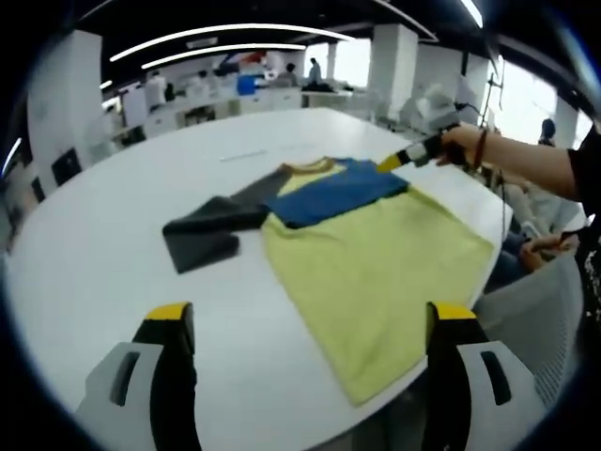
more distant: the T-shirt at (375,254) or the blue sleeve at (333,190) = blue sleeve
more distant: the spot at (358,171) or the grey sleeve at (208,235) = spot at (358,171)
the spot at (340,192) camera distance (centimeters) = 36.2
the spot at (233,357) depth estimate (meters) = 0.151
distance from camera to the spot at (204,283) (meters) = 0.213
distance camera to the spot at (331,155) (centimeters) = 51.7
